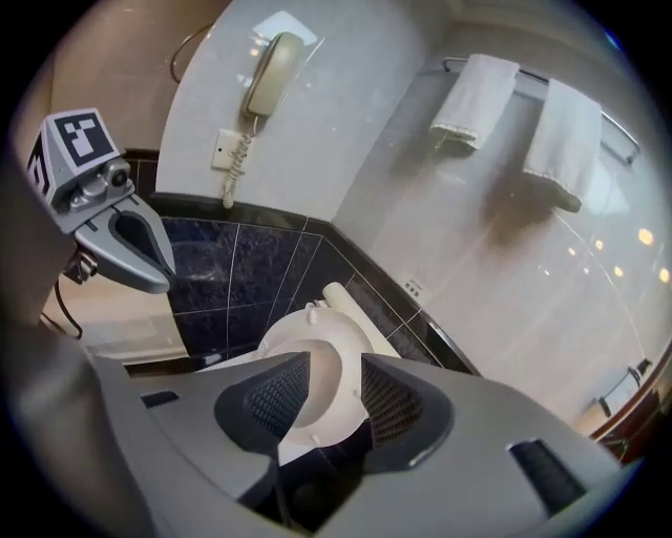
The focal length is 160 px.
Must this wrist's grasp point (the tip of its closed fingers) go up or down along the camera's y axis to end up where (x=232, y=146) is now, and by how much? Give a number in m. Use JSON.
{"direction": "up", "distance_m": 0.346}

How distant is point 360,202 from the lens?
0.525 m

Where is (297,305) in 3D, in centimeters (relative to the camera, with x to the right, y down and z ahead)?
(-20.9, 16.3, 83.0)

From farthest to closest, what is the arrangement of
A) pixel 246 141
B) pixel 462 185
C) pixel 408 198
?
pixel 408 198, pixel 462 185, pixel 246 141

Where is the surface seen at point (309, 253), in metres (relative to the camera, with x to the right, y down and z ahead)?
(-0.120, -0.093, 0.687)

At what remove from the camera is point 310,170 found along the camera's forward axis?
1.417 feet

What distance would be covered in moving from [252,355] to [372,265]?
578 mm

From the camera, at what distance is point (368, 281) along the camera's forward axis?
1.694 feet

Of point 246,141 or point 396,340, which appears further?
point 396,340

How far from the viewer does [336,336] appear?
35.3 centimetres

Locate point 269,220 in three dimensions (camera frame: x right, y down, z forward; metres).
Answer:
(-0.214, -0.174, 0.468)

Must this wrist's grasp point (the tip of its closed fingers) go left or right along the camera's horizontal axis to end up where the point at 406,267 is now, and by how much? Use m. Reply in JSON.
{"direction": "right", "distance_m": 0.205}

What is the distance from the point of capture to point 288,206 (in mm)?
478

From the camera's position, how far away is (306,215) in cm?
54.1

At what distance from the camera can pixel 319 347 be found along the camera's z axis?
377 millimetres

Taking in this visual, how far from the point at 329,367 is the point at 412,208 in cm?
47.5

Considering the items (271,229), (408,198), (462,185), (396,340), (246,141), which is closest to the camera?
(246,141)

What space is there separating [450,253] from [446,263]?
0.026m

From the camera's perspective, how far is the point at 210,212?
342 millimetres

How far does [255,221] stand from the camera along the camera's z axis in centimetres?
44.3

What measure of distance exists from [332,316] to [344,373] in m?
0.135

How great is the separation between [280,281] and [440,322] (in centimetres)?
63.2

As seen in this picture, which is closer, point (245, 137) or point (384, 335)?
point (245, 137)

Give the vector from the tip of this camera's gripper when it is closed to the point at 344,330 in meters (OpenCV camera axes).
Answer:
(0.026, 0.072, 0.238)

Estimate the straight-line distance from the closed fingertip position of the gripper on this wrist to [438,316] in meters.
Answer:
0.382

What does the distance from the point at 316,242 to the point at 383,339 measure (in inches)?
18.02
